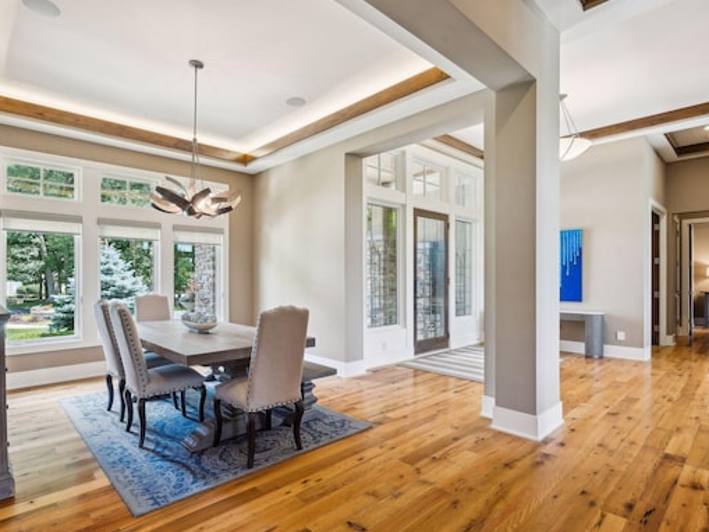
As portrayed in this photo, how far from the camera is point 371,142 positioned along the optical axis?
464cm

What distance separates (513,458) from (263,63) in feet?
11.9

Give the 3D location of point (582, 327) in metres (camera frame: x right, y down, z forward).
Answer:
(3.40, 0.93, 6.30)

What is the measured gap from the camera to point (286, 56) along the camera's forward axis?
138 inches

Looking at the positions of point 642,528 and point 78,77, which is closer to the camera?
point 642,528

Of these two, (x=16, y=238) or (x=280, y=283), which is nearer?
(x=16, y=238)

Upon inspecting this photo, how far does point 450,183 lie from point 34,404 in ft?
19.3

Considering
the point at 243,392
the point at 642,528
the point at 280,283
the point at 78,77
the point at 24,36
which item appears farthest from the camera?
the point at 280,283

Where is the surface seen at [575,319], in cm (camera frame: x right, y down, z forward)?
(323, 79, 618)

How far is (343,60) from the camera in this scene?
11.8 feet

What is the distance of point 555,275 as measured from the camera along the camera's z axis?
326cm

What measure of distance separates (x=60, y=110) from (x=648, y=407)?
646cm

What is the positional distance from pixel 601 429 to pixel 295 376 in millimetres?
2356

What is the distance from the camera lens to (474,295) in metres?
7.18

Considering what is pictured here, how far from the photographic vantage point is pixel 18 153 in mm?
4389

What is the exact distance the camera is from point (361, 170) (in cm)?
512

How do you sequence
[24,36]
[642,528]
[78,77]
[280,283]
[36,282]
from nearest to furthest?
[642,528]
[24,36]
[78,77]
[36,282]
[280,283]

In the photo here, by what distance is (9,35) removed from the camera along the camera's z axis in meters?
3.11

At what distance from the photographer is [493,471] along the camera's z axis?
99.0 inches

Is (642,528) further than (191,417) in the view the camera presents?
No

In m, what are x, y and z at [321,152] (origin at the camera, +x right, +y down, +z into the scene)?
(-0.43, -1.43, 5.28)

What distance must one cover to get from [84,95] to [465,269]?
5.72 metres

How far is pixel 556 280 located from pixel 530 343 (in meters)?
0.59
